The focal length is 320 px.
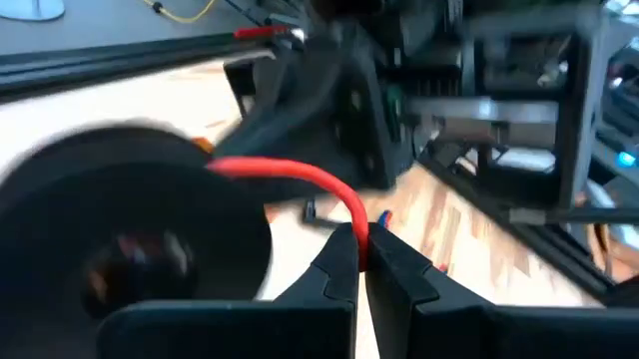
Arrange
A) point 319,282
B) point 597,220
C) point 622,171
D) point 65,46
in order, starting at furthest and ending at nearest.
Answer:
1. point 65,46
2. point 622,171
3. point 597,220
4. point 319,282

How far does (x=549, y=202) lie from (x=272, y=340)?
101 millimetres

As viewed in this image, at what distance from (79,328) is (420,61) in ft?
0.414

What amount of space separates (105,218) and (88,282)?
15 millimetres

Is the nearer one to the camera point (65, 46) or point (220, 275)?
point (220, 275)

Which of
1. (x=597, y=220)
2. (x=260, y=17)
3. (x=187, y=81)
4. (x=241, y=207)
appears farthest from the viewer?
(x=260, y=17)

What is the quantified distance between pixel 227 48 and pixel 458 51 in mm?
461

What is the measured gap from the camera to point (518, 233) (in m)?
0.533

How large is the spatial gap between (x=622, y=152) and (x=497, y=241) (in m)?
0.621

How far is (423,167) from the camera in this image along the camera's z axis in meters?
0.554

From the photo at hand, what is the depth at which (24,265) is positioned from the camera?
6.4 centimetres

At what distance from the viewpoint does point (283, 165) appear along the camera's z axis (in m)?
0.100

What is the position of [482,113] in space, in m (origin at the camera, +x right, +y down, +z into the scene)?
(0.050, -0.022, 0.100)

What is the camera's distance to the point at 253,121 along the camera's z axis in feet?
0.400

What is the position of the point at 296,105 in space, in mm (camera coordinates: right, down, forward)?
(-10, -28, 117)

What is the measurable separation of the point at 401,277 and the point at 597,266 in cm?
69.1

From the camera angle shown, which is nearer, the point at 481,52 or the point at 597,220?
the point at 481,52

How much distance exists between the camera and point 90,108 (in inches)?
12.26

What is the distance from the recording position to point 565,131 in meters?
0.089

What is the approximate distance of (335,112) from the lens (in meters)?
0.121

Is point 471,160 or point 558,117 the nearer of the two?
point 558,117

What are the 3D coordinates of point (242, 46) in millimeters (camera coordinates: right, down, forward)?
(-130, -221, 521)

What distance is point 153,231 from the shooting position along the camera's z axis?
0.245 feet
